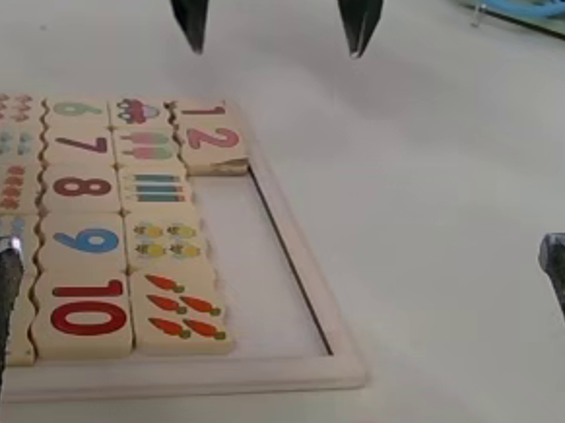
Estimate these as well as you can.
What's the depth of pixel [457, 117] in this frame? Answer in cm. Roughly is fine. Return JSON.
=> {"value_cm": 41}
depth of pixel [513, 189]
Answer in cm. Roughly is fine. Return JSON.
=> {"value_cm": 35}
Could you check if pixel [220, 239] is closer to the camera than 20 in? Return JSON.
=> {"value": true}
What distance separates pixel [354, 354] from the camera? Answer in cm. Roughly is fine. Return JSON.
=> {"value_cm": 23}
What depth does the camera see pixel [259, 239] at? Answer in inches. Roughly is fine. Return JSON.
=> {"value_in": 11}
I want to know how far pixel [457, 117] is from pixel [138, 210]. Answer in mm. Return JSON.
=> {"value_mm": 204}
